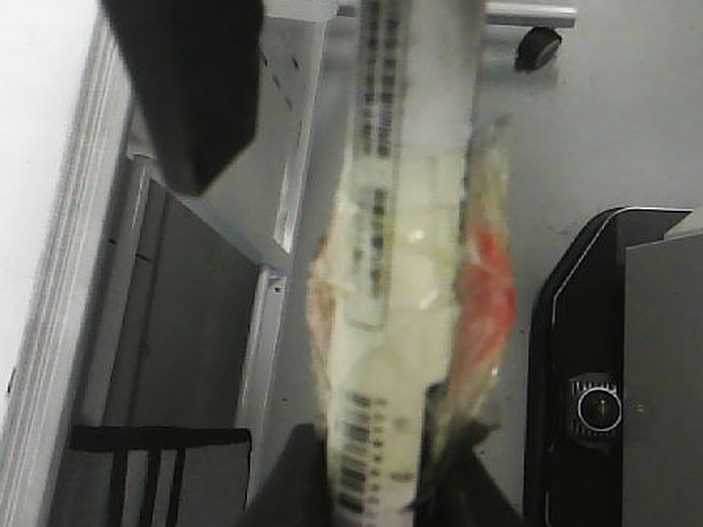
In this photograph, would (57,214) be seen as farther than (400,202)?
Yes

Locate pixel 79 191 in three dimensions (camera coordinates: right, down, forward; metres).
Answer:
(-0.094, -0.025, 0.275)

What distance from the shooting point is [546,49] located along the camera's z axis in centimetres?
114.9

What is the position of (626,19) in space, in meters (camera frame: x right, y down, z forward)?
(0.412, -0.365, 1.156)

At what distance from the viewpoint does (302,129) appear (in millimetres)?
718

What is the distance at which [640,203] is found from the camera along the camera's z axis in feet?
3.565

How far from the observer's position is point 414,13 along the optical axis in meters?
0.078

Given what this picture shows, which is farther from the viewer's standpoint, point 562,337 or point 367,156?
point 562,337

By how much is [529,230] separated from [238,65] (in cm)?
104.0

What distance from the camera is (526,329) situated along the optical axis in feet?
3.519

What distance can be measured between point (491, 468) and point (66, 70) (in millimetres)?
863

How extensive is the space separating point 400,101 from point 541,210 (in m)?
1.058

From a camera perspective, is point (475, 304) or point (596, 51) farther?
point (596, 51)

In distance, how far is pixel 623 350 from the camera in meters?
0.877

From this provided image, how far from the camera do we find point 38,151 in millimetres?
269

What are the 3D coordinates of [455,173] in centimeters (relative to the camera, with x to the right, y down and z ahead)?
(1.1, -1.0, 8.4)

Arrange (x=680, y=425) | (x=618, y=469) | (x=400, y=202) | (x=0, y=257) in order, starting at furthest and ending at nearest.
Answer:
(x=618, y=469)
(x=680, y=425)
(x=0, y=257)
(x=400, y=202)

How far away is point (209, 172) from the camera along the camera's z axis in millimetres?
90

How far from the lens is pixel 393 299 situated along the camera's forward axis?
0.086m

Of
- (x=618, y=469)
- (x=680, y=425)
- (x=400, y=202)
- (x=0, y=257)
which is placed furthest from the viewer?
(x=618, y=469)

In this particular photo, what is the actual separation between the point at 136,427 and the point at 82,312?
16.0cm

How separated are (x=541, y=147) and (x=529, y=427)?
1.330ft
